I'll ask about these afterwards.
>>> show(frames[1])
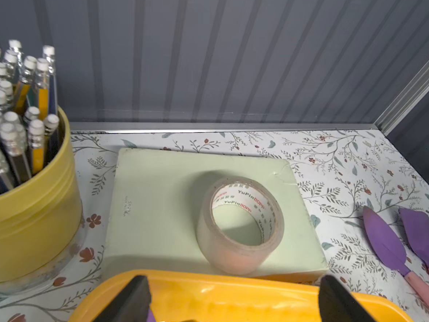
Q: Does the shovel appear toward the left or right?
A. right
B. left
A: A.
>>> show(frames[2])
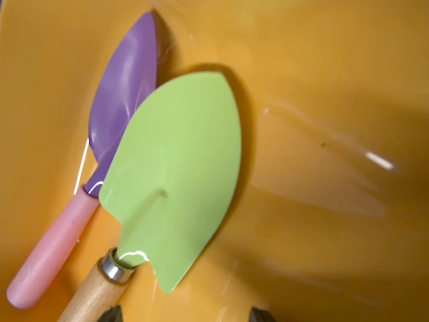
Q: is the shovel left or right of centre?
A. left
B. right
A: A.
